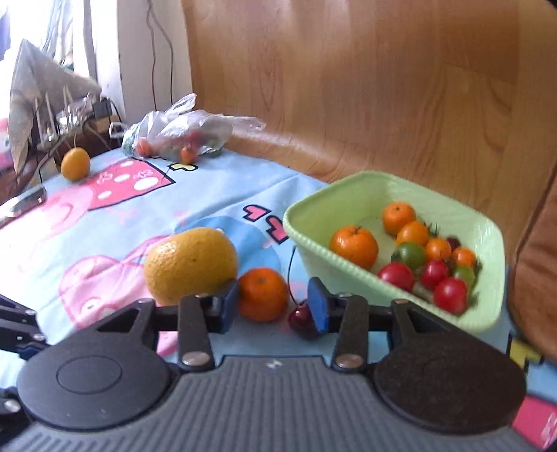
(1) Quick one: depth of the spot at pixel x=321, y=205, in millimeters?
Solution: 229 mm
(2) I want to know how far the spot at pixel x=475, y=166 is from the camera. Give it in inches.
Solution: 9.7 in
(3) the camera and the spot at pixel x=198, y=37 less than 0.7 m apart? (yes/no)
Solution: Yes
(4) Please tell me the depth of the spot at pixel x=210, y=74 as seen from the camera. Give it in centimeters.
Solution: 53.0 cm
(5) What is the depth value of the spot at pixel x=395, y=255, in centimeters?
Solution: 20.4 cm
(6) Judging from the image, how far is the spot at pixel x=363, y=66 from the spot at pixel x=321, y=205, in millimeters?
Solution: 215 mm
